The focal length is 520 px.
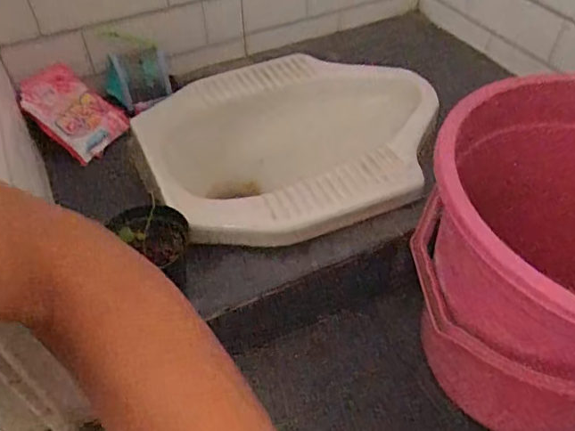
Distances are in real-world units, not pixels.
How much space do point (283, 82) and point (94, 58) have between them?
0.960 ft

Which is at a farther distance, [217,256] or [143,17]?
[143,17]

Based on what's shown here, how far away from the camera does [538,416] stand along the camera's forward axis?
22.19 inches

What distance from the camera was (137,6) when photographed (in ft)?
2.725

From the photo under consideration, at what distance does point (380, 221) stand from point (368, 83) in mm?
280

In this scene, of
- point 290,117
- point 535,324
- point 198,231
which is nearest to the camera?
point 535,324

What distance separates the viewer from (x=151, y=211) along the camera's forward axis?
56.4cm

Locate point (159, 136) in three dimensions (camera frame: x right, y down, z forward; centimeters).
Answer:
(-20.2, -12.4, 81.5)

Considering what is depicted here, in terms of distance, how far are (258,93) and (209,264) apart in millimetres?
324

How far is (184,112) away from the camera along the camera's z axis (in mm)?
784

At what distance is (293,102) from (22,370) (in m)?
0.564

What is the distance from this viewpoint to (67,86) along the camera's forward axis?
0.750m

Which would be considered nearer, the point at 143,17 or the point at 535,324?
the point at 535,324

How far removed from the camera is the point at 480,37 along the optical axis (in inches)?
43.06

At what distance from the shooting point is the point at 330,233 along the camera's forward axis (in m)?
0.658

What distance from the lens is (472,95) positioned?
1.806ft

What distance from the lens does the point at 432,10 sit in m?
1.150

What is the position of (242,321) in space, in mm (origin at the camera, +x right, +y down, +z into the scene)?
(-55, 127, 624)

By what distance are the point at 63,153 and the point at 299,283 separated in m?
0.383

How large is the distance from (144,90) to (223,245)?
1.190 feet

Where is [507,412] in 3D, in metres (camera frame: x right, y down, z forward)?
(0.247, 0.221, 0.582)

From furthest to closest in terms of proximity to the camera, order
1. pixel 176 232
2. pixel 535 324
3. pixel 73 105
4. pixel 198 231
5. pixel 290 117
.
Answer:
pixel 290 117
pixel 73 105
pixel 198 231
pixel 176 232
pixel 535 324
